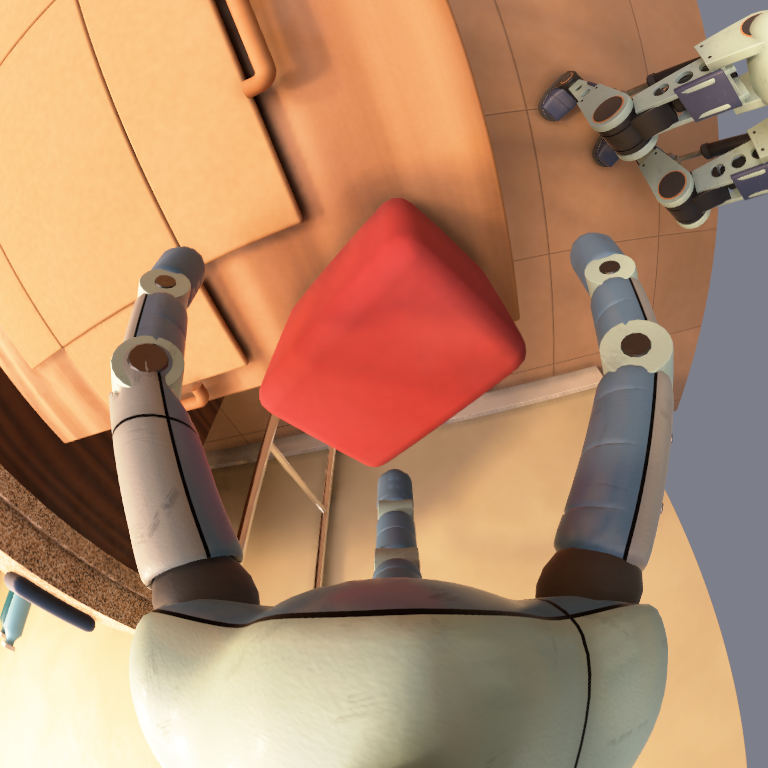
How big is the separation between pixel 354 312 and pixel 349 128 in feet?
0.279

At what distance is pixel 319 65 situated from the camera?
100 mm

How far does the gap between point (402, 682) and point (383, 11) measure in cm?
17.6

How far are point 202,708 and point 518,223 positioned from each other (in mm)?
1053

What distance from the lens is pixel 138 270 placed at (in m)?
0.146

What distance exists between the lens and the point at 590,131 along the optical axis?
68.4 centimetres

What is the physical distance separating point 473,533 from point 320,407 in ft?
3.057

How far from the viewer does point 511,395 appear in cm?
122.4

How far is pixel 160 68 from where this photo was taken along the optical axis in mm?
86

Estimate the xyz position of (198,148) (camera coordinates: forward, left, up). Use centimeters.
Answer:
(11.2, 7.6, 9.7)

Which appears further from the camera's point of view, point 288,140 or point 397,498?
point 397,498

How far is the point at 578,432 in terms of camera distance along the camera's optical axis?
1.037m

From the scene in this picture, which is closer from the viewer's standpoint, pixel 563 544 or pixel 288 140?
pixel 563 544

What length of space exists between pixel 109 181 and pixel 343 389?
150 millimetres

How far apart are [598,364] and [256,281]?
134.5 centimetres

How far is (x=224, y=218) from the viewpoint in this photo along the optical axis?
0.439 feet

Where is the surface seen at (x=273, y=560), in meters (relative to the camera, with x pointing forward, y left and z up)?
(1.020, 0.353, -0.564)

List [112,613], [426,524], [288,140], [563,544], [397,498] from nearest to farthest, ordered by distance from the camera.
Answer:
[563,544], [288,140], [397,498], [112,613], [426,524]

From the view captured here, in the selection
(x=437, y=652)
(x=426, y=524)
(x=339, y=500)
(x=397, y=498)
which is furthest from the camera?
(x=339, y=500)

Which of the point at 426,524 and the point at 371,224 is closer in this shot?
the point at 371,224

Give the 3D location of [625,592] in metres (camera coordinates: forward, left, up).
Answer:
(0.039, -0.036, -0.031)

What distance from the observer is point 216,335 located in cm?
17.2

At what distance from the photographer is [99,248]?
135 mm
